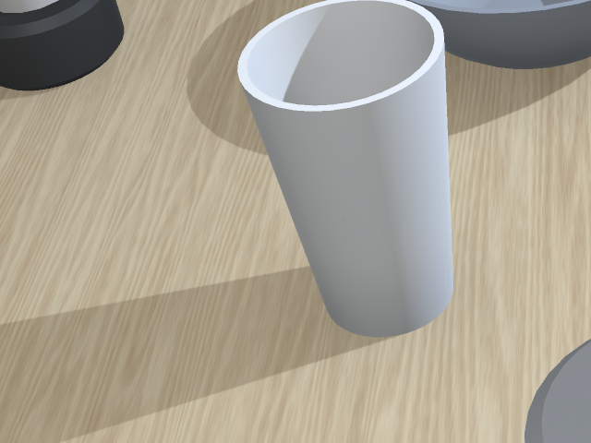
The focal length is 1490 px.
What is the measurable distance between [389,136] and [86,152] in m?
0.219

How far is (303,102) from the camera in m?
0.502

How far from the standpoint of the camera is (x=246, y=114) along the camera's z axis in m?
0.634

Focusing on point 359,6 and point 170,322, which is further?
point 170,322

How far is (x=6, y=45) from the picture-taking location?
0.665 m

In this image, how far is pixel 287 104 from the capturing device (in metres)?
0.447

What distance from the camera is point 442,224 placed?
491 mm

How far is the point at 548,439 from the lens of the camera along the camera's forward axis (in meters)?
0.313

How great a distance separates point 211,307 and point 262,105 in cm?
11.1

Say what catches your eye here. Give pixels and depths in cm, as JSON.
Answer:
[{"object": "cup", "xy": [361, 154], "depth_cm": 45.2}]

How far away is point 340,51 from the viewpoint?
0.498m

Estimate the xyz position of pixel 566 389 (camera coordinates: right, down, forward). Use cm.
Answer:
(5.9, 3.7, 32.3)

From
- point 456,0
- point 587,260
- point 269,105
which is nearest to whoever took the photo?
point 269,105

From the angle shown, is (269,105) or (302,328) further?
(302,328)

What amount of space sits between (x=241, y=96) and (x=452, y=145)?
0.106m

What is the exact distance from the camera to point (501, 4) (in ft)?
2.153

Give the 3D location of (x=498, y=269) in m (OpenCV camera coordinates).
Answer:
(0.072, 0.017, 0.526)

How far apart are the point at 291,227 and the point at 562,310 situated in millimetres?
115
